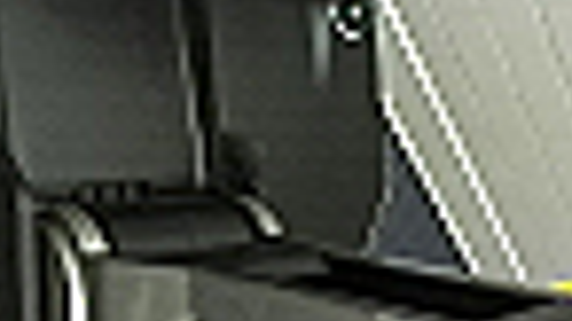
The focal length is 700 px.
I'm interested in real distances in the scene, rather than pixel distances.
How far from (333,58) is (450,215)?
755mm

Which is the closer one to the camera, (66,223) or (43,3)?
(66,223)

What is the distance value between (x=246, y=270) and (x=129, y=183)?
23.3cm

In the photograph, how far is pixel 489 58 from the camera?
1.046m

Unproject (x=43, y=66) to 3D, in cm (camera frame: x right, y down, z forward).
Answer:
(-19.1, -7.3, 58.1)

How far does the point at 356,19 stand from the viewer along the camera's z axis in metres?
0.759

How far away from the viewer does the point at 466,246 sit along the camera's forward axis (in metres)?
1.445

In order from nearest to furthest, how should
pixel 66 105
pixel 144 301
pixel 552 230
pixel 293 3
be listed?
1. pixel 144 301
2. pixel 66 105
3. pixel 293 3
4. pixel 552 230

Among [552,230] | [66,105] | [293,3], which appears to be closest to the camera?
[66,105]

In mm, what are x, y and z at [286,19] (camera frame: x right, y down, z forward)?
(1, -136, 707)

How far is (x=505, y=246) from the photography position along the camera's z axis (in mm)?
1364

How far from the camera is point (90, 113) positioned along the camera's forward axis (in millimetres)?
597

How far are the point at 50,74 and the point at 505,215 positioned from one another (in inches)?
37.26

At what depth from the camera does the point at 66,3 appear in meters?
0.606

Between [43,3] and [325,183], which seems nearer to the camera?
[43,3]

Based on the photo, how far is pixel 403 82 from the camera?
3.964ft

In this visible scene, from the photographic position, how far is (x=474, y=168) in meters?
1.257

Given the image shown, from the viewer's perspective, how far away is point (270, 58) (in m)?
0.691

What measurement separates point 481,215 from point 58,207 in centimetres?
99.9

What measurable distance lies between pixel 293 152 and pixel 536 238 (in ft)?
2.501

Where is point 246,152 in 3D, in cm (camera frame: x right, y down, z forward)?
(-3.6, -0.6, 66.5)

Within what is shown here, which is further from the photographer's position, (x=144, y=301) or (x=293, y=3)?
(x=293, y=3)

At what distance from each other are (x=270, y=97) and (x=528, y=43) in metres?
0.469
